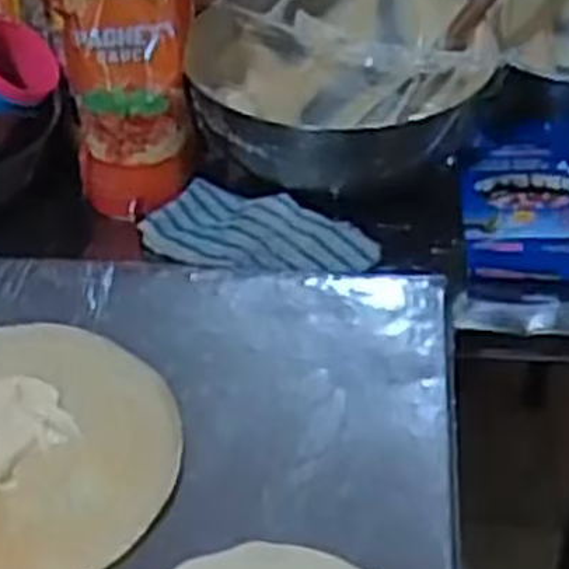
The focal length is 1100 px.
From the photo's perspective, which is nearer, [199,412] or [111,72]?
[199,412]

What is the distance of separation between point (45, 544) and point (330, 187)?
1.318 ft

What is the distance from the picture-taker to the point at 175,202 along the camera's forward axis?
965 mm

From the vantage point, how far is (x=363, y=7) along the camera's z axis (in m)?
1.093

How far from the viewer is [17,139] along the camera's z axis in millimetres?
912

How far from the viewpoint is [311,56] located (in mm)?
1050

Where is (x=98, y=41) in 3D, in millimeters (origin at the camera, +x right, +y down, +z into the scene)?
(-150, -196, 902)

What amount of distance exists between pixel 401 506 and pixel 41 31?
0.594 metres

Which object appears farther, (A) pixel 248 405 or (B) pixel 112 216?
(B) pixel 112 216

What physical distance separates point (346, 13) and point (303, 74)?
89 millimetres

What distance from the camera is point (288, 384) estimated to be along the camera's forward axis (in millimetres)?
729

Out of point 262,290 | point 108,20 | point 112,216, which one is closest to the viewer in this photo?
point 262,290

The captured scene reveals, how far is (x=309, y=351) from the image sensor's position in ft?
2.439

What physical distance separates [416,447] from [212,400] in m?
0.138

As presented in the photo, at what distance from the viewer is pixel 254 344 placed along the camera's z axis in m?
0.759

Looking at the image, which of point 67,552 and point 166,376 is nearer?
point 67,552

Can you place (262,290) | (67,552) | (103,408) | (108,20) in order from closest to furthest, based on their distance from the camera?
1. (67,552)
2. (103,408)
3. (262,290)
4. (108,20)

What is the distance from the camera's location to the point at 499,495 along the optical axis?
65.60 inches

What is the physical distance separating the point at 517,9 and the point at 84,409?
69.2cm

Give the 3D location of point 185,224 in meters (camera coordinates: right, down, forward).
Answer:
(-0.085, -0.051, 0.951)

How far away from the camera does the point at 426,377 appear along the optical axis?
0.734 metres

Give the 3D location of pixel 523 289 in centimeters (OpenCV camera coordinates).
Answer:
(19.7, 0.4, 90.8)

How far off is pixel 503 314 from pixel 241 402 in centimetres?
25.9
